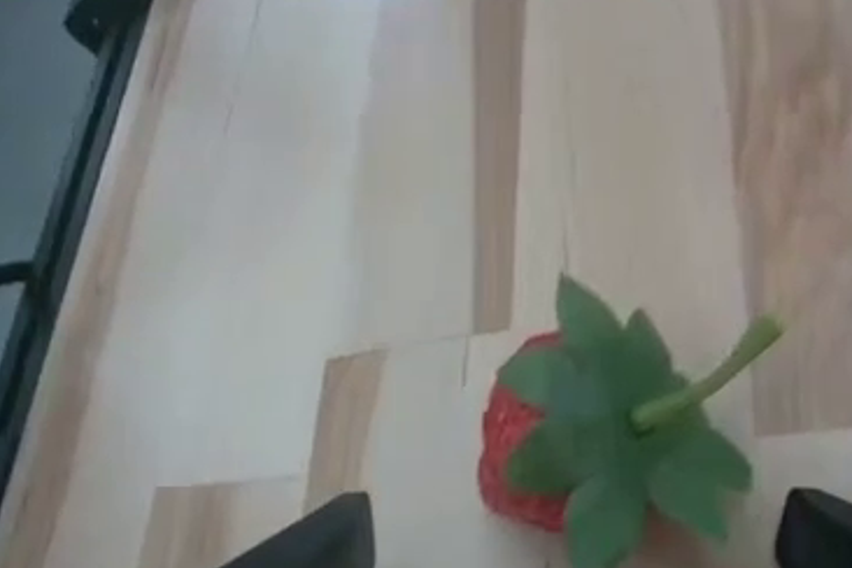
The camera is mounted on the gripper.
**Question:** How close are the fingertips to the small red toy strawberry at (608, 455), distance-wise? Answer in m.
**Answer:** 0.010 m

